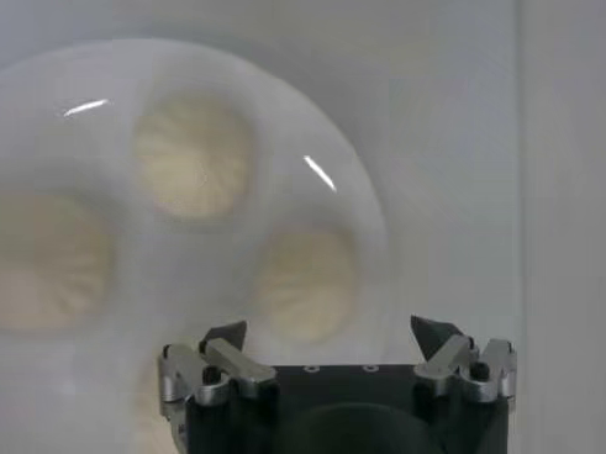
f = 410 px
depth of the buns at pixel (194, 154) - 0.286 m
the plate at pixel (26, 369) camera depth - 0.242 m
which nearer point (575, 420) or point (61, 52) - Point (61, 52)
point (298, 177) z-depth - 0.308 m
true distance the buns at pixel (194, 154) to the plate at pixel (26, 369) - 0.167 m
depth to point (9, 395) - 0.238 m
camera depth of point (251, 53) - 0.314 m
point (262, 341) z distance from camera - 0.296 m
